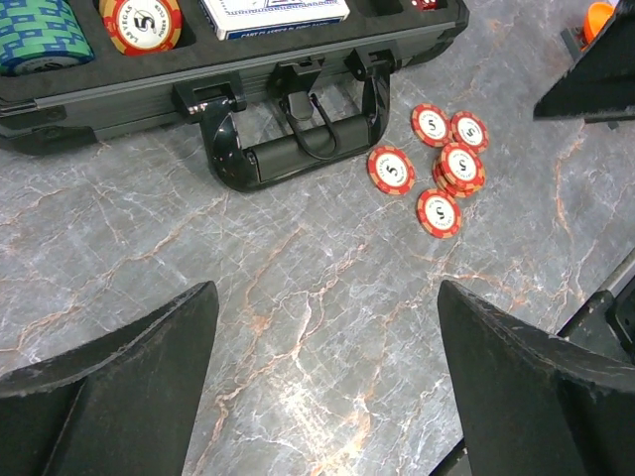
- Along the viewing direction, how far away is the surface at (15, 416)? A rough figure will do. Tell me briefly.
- The z-distance from the camera to the surface at (15, 416) is 6 cm.
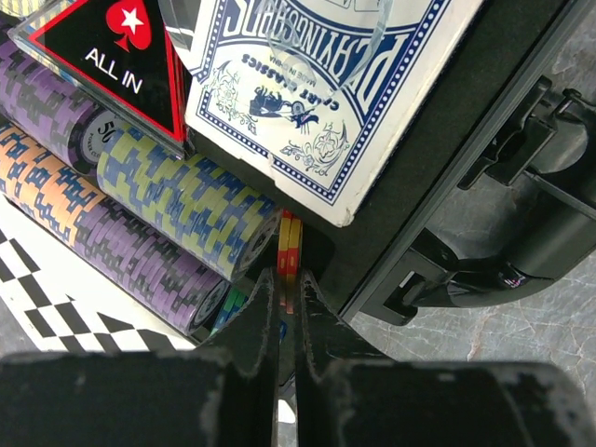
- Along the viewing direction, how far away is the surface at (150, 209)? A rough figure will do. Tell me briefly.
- The z-distance from the camera to the surface at (150, 209) is 15 cm.
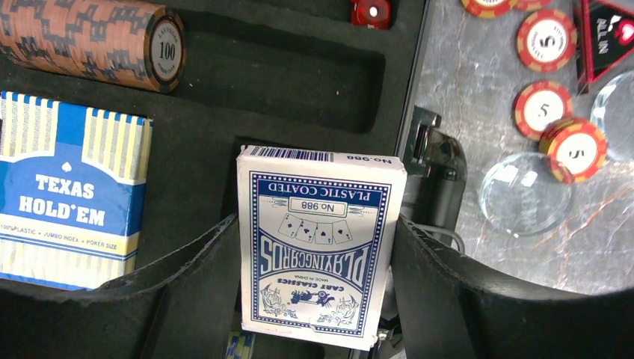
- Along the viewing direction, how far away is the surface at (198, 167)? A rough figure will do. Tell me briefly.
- The z-distance from the camera to the surface at (198, 167) is 16 cm.
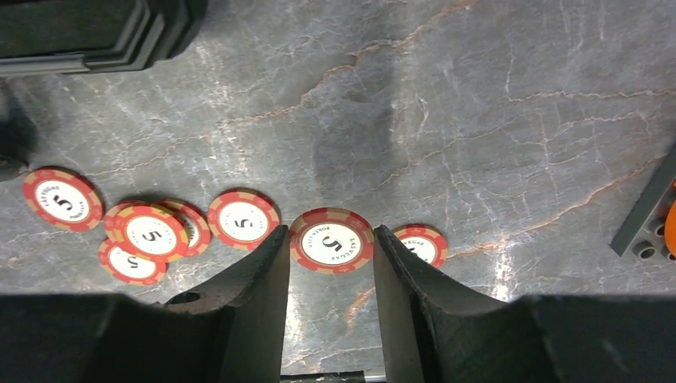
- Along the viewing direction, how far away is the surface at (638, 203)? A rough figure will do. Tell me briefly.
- The z-distance from the camera to the surface at (638, 203) is 18 cm.
